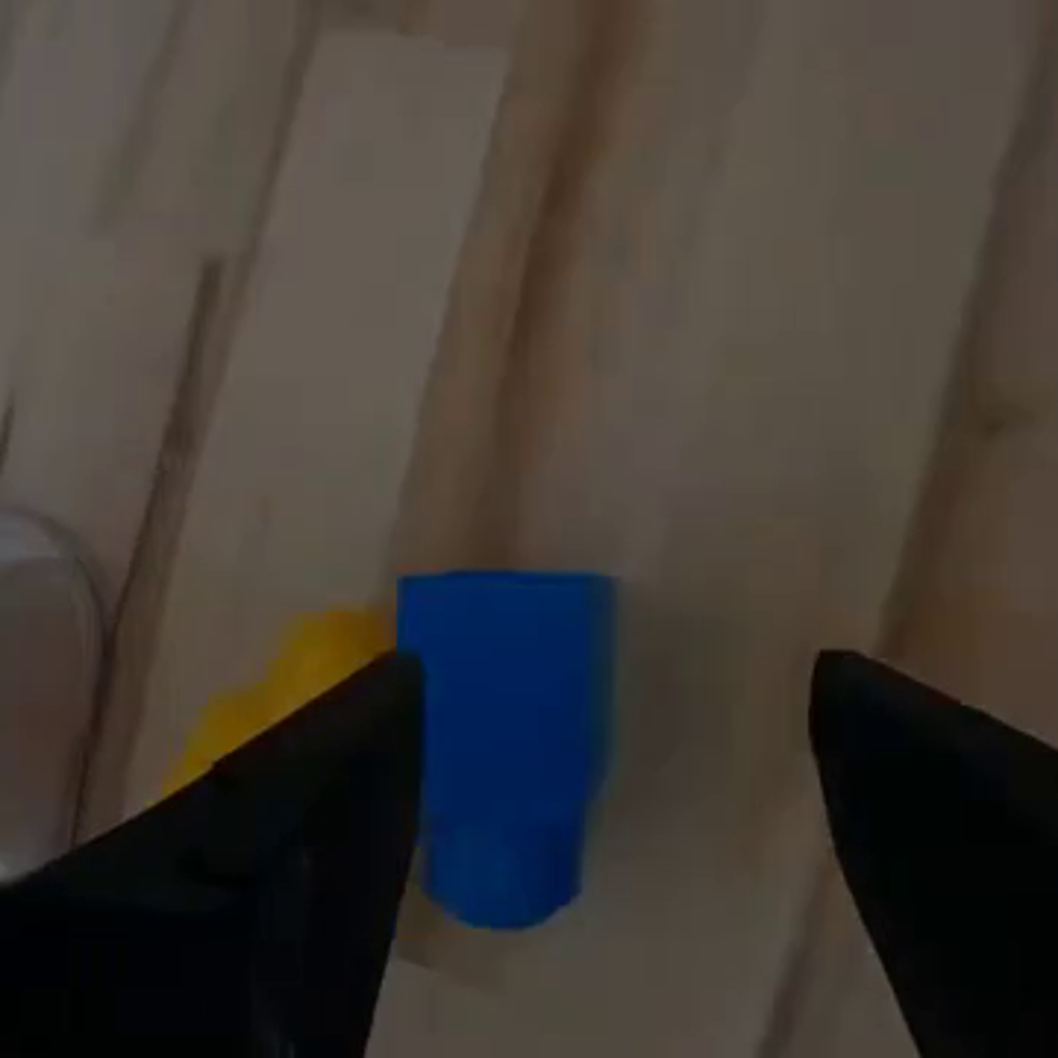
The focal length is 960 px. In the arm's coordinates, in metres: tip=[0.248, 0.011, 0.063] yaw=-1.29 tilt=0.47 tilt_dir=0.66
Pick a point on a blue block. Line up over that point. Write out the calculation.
Blue block: pixel (504, 736)
Spot straight below the gripper: (670, 673)
Offset right in the picture ≈ -0.023 m
Offset up in the picture ≈ -0.008 m
Picture right, in the arm's axes = (cos(yaw), sin(yaw)) = (cos(-1.29), sin(-1.29)) = (0.277, -0.961)
Picture up, in the arm's axes = (-sin(yaw), cos(yaw)) = (0.961, 0.277)
Move = offset right × picture right + offset up × picture up = -0.023 × (0.277, -0.961) + (-0.008) × (0.961, 0.277) = (-0.014, 0.020) m
Goal = tip + move = (0.248, 0.011) + (-0.014, 0.020) = (0.234, 0.031) m
Distance to move = √((-0.014)² + 0.020²) = 0.024 m
Already lined up (within 0.02 m)? 0.024 ≥ 0.02, so no
